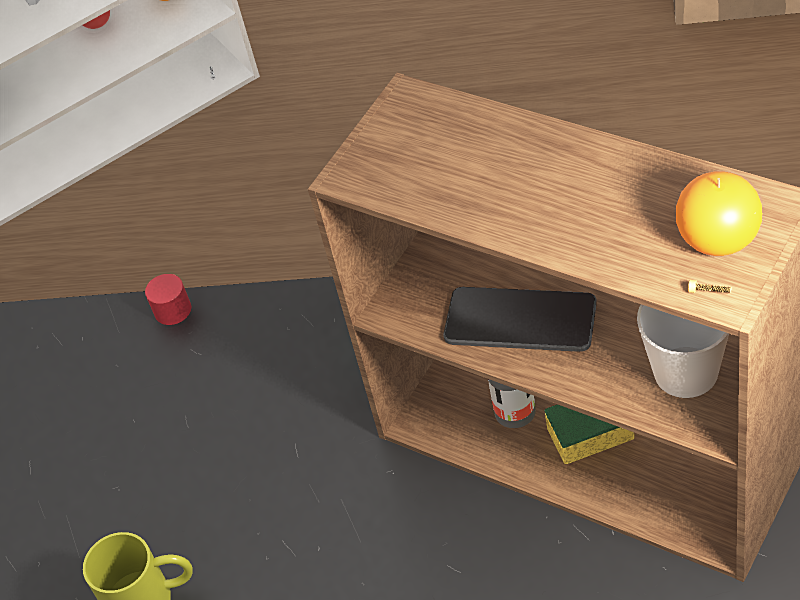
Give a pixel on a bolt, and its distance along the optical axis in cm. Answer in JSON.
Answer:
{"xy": [703, 287], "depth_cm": 142.9}

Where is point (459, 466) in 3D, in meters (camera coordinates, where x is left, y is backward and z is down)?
(-0.069, -1.873, 0.193)

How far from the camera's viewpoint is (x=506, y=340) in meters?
1.695

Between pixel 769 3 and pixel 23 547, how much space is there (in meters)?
2.102

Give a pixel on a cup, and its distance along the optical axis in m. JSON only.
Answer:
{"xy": [681, 366], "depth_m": 1.568}

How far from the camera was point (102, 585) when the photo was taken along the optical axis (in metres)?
1.820

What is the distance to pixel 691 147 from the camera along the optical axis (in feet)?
10.452

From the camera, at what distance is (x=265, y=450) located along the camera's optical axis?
6.356ft

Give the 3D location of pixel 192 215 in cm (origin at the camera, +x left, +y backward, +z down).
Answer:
(42.2, -327.9, -17.2)

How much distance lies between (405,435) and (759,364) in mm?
552

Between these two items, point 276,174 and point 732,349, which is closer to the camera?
point 732,349

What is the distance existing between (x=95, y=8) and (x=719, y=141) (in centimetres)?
125.6

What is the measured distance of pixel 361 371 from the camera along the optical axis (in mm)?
1821

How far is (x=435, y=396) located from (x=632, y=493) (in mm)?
272

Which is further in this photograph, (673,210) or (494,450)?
(494,450)

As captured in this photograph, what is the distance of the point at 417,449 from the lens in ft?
6.220

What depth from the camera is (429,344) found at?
1.718 meters

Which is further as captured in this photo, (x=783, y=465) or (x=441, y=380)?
(x=441, y=380)

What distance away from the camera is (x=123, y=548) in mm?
1811
